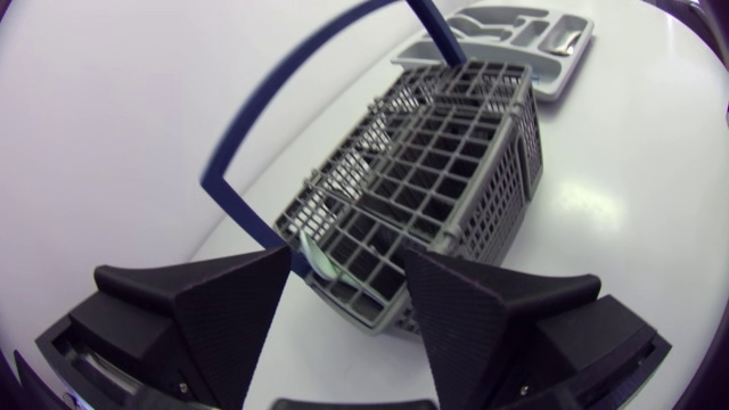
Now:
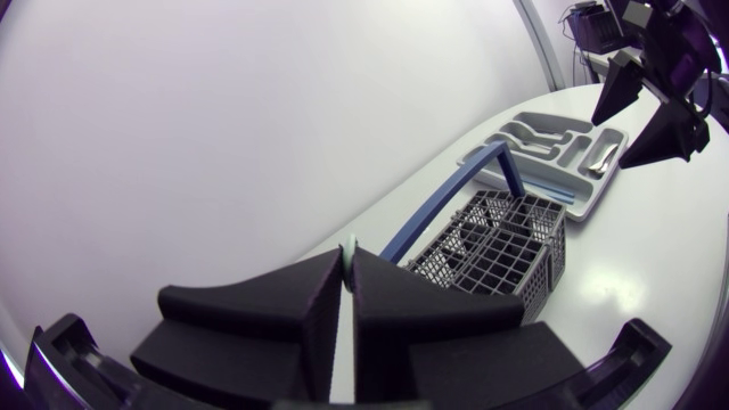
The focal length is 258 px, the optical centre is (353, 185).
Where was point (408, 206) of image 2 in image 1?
[342, 120]
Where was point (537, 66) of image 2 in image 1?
out of view
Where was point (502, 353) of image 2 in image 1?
on the gripper
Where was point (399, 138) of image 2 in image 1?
[326, 52]
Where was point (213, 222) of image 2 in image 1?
[142, 184]
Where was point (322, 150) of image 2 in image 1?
[241, 78]
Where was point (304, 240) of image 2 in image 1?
[239, 181]
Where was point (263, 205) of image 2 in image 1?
[188, 151]
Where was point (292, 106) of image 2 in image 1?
[202, 38]
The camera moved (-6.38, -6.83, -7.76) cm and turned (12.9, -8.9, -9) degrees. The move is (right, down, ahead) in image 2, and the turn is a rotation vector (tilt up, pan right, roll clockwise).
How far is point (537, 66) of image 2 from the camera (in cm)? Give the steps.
Match in image 1: out of view, so can't triangulate
Depth by eye ≈ 92.3 cm
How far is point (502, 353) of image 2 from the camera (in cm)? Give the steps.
Match in image 1: it moves with the camera, so can't triangulate
Depth by eye ≈ 3.2 cm
